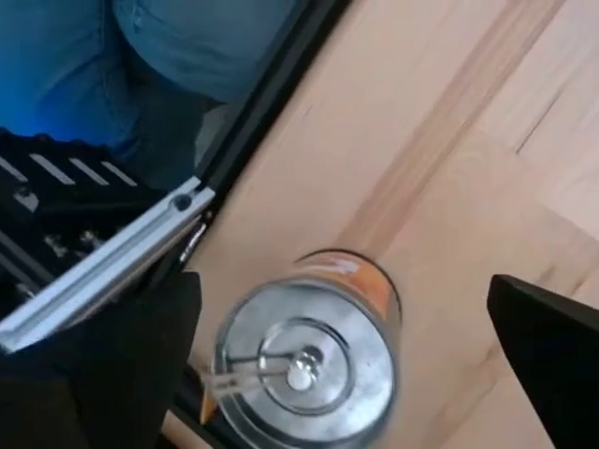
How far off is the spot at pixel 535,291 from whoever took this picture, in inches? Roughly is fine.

4 in

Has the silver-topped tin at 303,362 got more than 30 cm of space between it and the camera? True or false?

false

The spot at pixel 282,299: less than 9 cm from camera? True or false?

false

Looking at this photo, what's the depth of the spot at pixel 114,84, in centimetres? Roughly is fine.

49 cm

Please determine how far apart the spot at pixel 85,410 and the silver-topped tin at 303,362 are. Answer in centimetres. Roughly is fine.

11 cm

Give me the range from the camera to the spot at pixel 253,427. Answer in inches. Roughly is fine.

7 in

